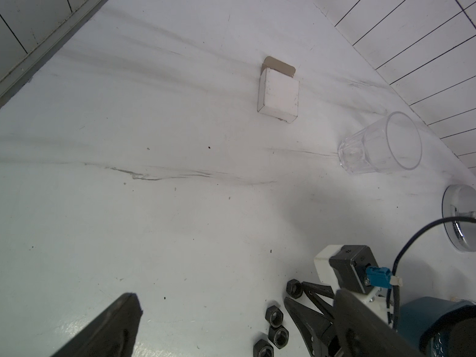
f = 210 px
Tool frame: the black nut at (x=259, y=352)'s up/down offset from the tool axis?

down: 20.4 cm

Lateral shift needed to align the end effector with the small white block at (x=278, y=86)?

right: 7.7 cm

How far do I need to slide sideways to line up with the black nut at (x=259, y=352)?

right: 4.0 cm

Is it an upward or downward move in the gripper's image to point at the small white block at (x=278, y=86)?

up

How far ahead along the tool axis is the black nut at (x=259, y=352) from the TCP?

7.7 cm

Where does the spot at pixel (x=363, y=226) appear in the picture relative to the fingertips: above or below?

above

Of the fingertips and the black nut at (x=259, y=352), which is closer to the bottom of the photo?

the black nut at (x=259, y=352)

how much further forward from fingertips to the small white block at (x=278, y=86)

28.0 cm

